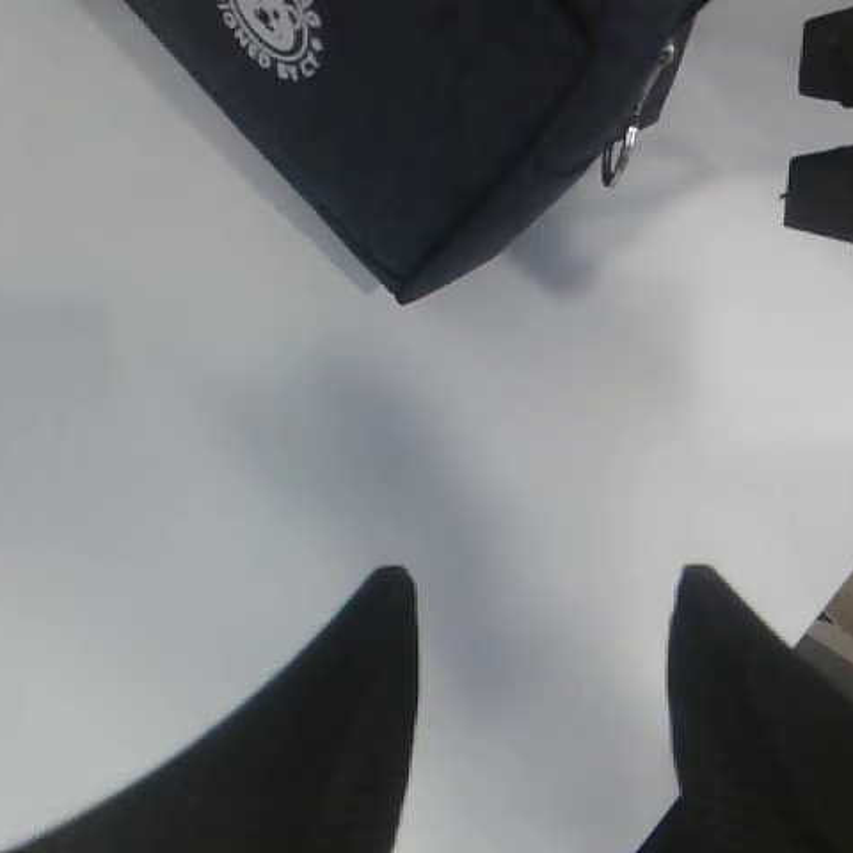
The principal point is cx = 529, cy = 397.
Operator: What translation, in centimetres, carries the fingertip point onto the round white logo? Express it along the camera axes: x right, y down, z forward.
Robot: -6.3, -12.1, 8.6
